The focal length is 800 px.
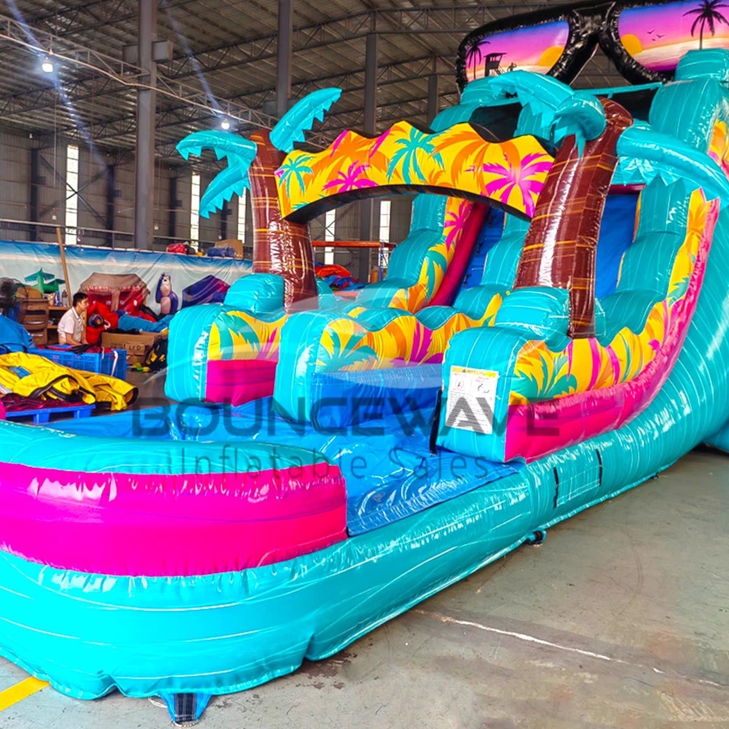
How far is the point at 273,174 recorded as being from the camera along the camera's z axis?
4045 millimetres

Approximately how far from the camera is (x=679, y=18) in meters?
5.27

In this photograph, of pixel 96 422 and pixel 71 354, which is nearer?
pixel 96 422

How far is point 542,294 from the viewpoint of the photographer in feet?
11.2

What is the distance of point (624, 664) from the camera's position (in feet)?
8.06

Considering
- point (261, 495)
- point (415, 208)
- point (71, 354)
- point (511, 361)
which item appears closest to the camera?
point (261, 495)

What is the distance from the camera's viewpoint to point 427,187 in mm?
3637

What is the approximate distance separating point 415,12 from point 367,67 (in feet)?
4.63

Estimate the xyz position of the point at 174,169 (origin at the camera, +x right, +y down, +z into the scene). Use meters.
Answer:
(-5.86, -6.01, 24.28)

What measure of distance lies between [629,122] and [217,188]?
207 centimetres

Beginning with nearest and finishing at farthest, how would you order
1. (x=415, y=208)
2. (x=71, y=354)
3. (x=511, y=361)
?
(x=511, y=361)
(x=415, y=208)
(x=71, y=354)

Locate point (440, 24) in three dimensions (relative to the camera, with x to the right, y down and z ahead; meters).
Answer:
(1.52, -6.77, 15.80)

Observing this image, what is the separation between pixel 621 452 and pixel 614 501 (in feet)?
1.45

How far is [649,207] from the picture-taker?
473cm

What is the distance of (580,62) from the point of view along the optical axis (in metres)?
5.80

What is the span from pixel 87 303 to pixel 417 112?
16.8 meters

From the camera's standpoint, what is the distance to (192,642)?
206 cm

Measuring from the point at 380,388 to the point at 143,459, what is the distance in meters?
1.75

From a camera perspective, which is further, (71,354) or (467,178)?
(71,354)

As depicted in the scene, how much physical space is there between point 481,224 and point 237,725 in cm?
394

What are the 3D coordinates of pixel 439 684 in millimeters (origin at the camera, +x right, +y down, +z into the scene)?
(208, 889, 2281)

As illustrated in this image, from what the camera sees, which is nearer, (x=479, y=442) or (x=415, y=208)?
(x=479, y=442)

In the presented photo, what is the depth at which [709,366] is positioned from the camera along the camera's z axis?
15.4ft
